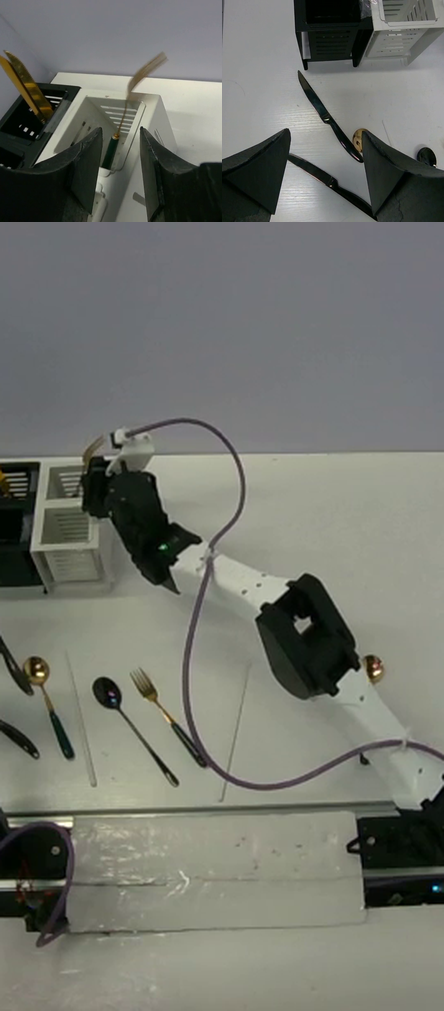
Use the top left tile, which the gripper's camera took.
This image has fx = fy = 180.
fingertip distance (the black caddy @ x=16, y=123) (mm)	180
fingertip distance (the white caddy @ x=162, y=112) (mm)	57
